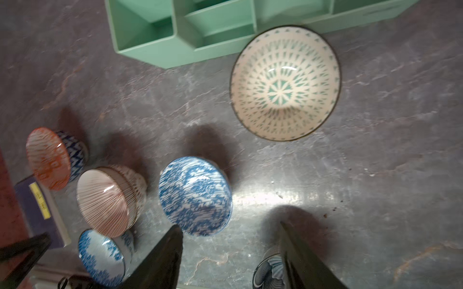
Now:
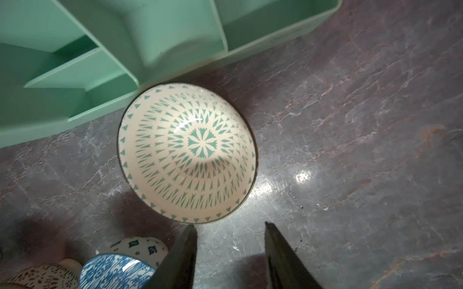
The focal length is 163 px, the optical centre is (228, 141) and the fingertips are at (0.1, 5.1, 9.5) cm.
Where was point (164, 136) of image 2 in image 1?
[254, 79]
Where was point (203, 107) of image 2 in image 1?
[292, 60]
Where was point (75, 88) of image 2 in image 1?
[200, 31]
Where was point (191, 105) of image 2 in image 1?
[283, 57]
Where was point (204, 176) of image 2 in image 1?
[275, 118]
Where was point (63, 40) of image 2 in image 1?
out of view
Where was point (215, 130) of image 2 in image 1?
[294, 83]
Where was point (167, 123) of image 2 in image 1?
[260, 68]
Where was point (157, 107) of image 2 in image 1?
[264, 49]
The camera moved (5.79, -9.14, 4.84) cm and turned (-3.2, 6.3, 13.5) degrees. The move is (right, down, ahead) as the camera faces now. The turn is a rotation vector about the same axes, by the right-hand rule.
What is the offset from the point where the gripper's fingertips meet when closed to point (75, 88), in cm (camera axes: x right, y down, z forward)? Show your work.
Same point in image 1: (200, 31)
Lens distortion: small
Without the rotation = (200, 31) rotated by (3.2, -6.3, -13.5) degrees = (151, 26)
Shift in x = 151 − 75 = 76 px
Pixels from centre = 151 − 228 = -77 px
Depth = (focal length × move right − pixels from centre × move ahead) / shift = (163 × 5.79 − (-77) × 4.84) / 76 = (943.77 − (-372.68)) / 76 = 1316.45 / 76 = 17.3 cm
Right of the camera ≈ -16.3 cm
Down from the camera ≈ -5.4 cm
From the fingertips = (right, down, depth) − fingertips = (-16.3, -5.4, 17.3) − (0.1, 5.1, 9.5) = (-16.4, -10.5, 7.8) cm
If I closed now, would that point be between the fingertips? no
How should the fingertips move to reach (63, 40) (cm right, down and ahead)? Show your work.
Same point in image 1: out of view, so can't triangulate
Depth ≈ 13.7 cm
Right of the camera ≈ -14.0 cm
Down from the camera ≈ -8.0 cm
From the fingertips = (right, down, depth) − fingertips = (-14.0, -8.0, 13.7) − (0.1, 5.1, 9.5) = (-14.1, -13.1, 4.2) cm
If I closed now, would that point be between the fingertips? no
